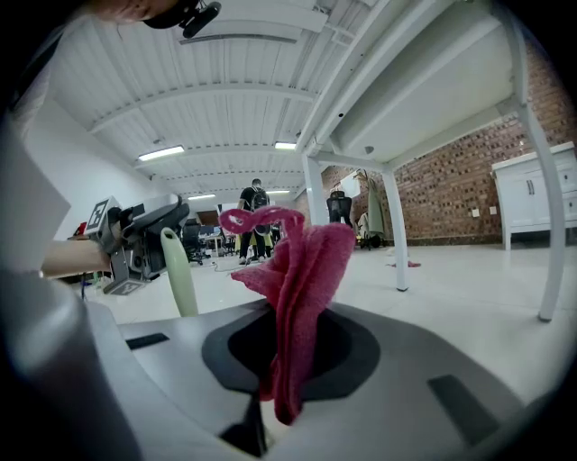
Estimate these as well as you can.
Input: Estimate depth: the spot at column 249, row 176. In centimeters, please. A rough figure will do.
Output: about 490 cm
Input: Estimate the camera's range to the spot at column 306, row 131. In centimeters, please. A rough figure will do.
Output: about 42 cm
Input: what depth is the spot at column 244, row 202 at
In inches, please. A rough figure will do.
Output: about 93 in
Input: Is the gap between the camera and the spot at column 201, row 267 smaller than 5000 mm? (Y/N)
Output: Y
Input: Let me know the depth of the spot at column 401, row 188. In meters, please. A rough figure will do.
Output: about 1.92 m
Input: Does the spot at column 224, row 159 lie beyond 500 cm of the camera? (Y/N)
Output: N
